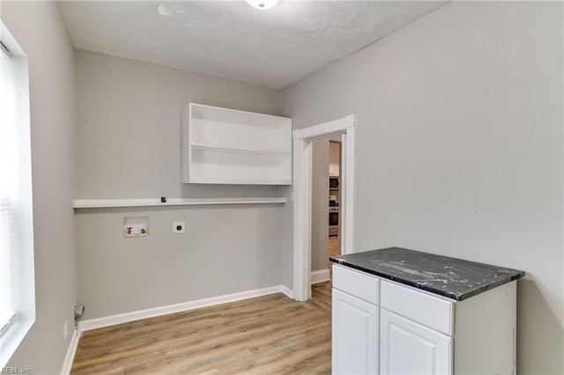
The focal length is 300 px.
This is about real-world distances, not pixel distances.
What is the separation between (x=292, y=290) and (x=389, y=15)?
9.71ft

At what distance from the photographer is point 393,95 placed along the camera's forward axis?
2379 mm

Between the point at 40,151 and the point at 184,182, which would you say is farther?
the point at 184,182

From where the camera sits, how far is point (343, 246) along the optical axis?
301 centimetres

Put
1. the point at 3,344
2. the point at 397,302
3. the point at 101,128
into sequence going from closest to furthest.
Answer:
the point at 3,344
the point at 397,302
the point at 101,128

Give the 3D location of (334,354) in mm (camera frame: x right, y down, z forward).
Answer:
(338, 1076, 1913)

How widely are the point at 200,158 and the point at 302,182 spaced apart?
3.91ft

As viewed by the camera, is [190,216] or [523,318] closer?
[523,318]

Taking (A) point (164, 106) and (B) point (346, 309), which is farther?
(A) point (164, 106)

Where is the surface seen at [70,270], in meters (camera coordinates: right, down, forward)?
(-1.73, 0.68, 2.43)

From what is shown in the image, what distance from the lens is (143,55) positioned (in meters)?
2.86

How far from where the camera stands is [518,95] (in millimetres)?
1674

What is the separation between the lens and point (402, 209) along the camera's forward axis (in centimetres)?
231

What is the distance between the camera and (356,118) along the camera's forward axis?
2707 mm

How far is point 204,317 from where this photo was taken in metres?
3.04

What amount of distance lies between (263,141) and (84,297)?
2.40 meters

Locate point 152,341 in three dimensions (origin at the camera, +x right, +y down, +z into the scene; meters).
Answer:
(-1.12, 1.33, 2.58)

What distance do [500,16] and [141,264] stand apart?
3.48 m

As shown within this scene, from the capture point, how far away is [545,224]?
5.16 feet

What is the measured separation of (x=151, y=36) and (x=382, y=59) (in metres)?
1.94

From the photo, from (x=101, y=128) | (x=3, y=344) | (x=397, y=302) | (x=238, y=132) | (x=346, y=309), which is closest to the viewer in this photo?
(x=3, y=344)

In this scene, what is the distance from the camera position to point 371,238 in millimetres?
2555

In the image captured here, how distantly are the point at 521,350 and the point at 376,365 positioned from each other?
2.68 feet
